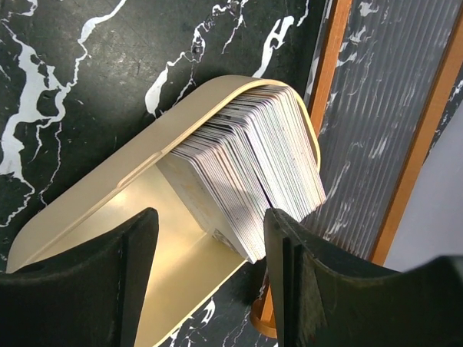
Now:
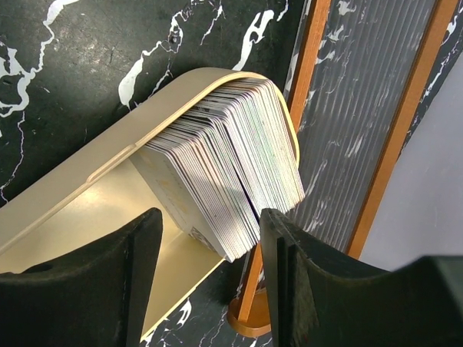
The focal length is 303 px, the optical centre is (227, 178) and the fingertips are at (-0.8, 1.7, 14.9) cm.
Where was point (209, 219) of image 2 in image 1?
[231, 222]
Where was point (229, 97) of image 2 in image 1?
[250, 104]
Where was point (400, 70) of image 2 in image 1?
[426, 68]
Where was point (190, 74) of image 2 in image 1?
[212, 83]
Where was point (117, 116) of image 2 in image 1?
[144, 124]
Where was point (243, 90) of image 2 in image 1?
[263, 97]
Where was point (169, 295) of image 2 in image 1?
[193, 294]
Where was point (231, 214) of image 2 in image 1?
[252, 217]
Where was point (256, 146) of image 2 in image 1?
[277, 151]
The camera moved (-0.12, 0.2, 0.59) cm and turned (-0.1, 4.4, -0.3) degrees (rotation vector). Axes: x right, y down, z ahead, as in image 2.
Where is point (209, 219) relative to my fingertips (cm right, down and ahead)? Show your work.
In image 1: (231, 222)
Lens distortion: small
Corrected for the turn = (231, 222) rotated by (0.1, -4.4, 0.3) degrees = (207, 222)
Disparity in y = 222 − 219 = 3 px, too small to triangulate
Depth by eye ≈ 14.9 cm
Right of the camera = (x − centre x) × depth ÷ focal length = (209 − 227) × 14.9 ÷ 303 = -0.9 cm
Down from the camera = (y − centre y) × depth ÷ focal length = (219 − 178) × 14.9 ÷ 303 = 2.0 cm
Offset = (right, down, depth) − fingertips = (-0.9, 2.0, 14.9) − (-0.8, 1.7, 14.9) = (-0.1, 0.3, 0.0) cm
Would closing now pinch that exact spot? yes
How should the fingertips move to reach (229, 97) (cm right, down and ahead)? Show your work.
In image 1: (250, 104)
Lens distortion: small
Corrected for the turn = (250, 104) rotated by (0.1, -4.4, 0.3) degrees = (227, 104)
Disparity in y = 104 − 97 = 7 px, too small to triangulate
Depth by eye ≈ 13.8 cm
Right of the camera = (x − centre x) × depth ÷ focal length = (229 − 227) × 13.8 ÷ 303 = 0.1 cm
Down from the camera = (y − centre y) × depth ÷ focal length = (97 − 178) × 13.8 ÷ 303 = -3.7 cm
Offset = (right, down, depth) − fingertips = (0.1, -3.7, 13.8) − (-0.8, 1.7, 14.9) = (0.9, -5.4, -1.1) cm
Would closing now pinch that exact spot? no
